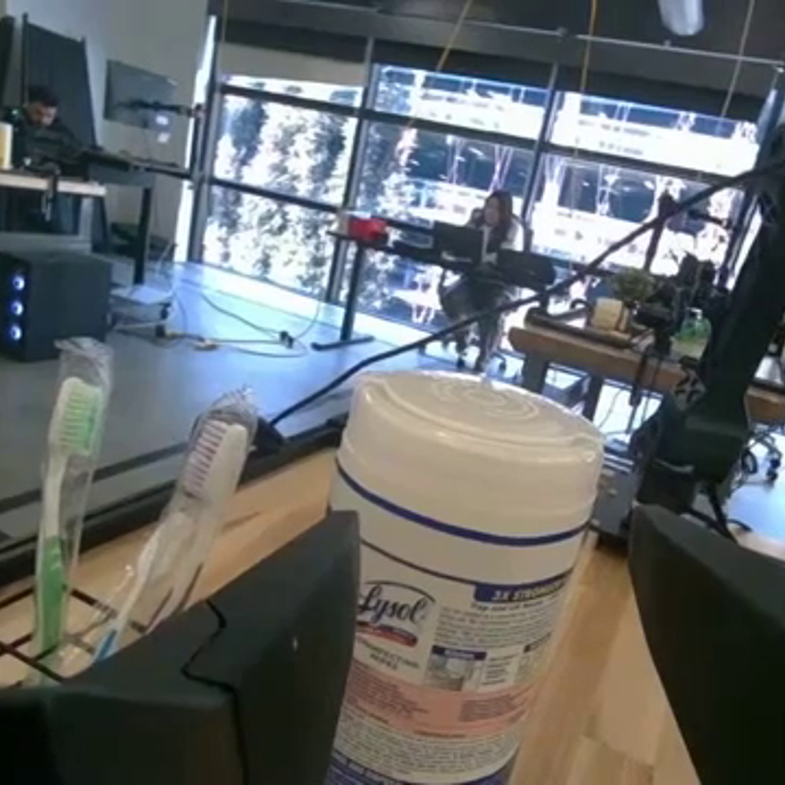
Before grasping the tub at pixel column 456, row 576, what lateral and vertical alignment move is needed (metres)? 0.004 meters left, 0.092 meters down
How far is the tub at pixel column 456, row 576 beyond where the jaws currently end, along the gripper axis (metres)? 0.121 meters
